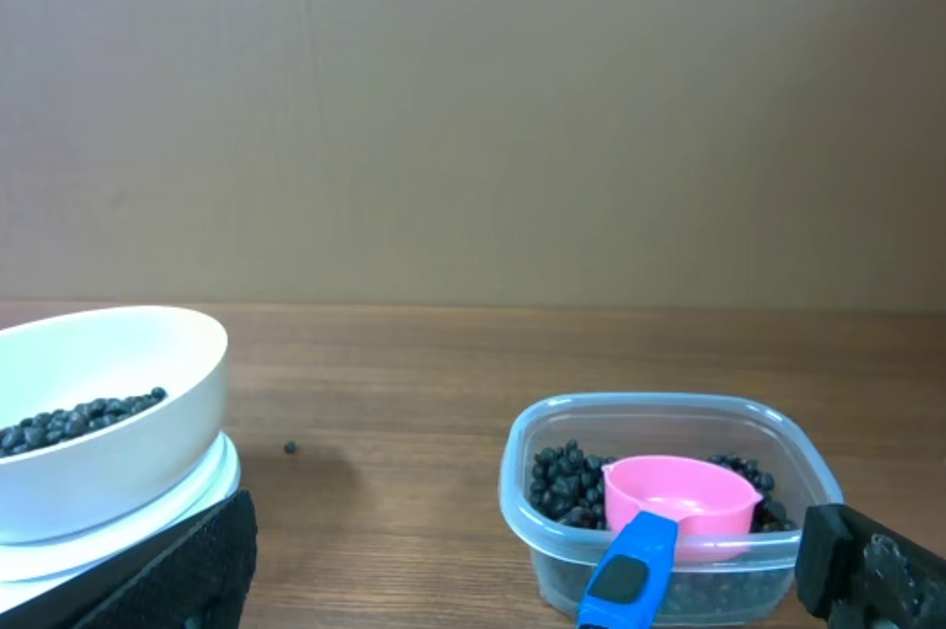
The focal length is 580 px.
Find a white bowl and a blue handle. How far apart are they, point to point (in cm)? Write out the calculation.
White bowl: pixel (54, 363), depth ~ 36.8 cm
Blue handle: pixel (626, 585), depth ~ 19.5 cm
Offset in the image plane ~ 34.7 cm
Depth offset = 36.8 - 19.5 = 17.3 cm
Straight-line distance = sqrt(offset in the image plane**2 + depth offset**2) = sqrt(34.7**2 + 17.3**2) = 38.8 cm
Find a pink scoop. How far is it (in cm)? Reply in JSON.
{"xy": [687, 489], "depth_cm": 30.8}
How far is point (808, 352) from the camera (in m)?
0.545
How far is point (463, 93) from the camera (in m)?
0.552
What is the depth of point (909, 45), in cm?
52.4
